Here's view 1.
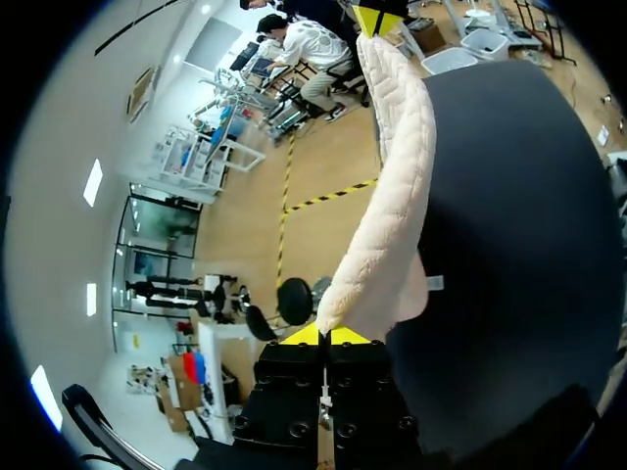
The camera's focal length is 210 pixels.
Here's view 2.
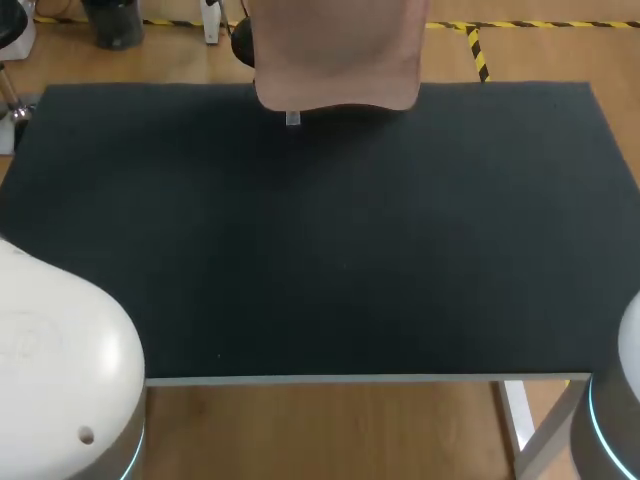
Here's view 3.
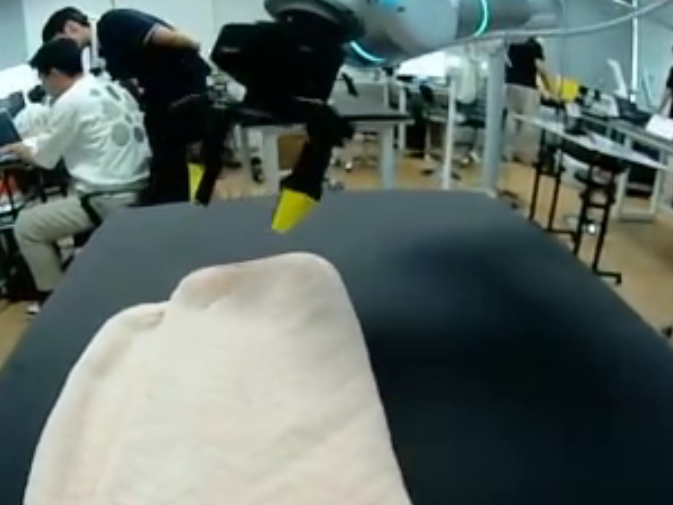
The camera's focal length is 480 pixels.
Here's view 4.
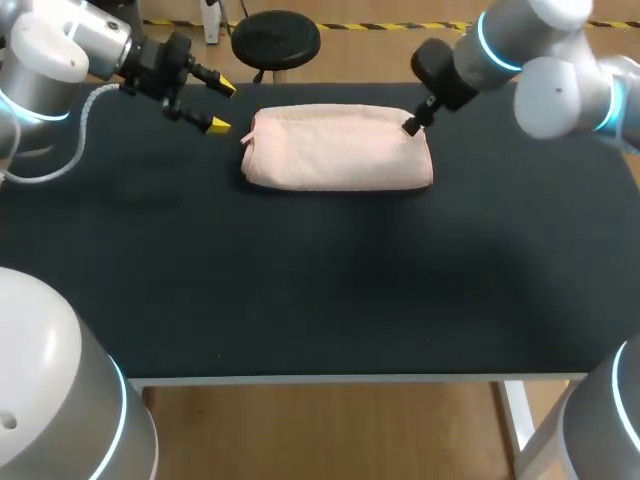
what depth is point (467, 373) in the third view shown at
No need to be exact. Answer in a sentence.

The depth of point (467, 373) in the third view shown is 0.4 meters.

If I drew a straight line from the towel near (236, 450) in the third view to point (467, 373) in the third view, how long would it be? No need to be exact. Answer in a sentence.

The towel near (236, 450) in the third view and point (467, 373) in the third view are 0.2 meters apart.

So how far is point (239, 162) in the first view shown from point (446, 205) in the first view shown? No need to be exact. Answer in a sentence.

In the real scene, point (239, 162) in the first view shown and point (446, 205) in the first view shown are separated by 3.3 meters, point to point.

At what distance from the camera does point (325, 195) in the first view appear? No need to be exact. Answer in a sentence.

Point (325, 195) in the first view appears at a camera distance of 1.7 meters.

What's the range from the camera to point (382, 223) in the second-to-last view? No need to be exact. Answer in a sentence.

Point (382, 223) in the second-to-last view has a depth from the camera of 0.7 meters.

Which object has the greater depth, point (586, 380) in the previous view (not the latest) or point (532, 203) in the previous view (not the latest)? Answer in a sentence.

Of point (586, 380) in the previous view (not the latest) and point (532, 203) in the previous view (not the latest), the one with the larger depth is point (532, 203) in the previous view (not the latest).

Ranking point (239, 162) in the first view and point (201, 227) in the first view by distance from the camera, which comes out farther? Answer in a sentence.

Looking at point (239, 162) in the first view and point (201, 227) in the first view, the one further back is point (201, 227) in the first view.

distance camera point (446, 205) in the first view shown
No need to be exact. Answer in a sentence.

The distance between the camera and point (446, 205) in the first view shown comes out to 0.4 meters.

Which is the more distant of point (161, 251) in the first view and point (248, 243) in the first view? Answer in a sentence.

As for point (161, 251) in the first view and point (248, 243) in the first view, the farther away is point (161, 251) in the first view.

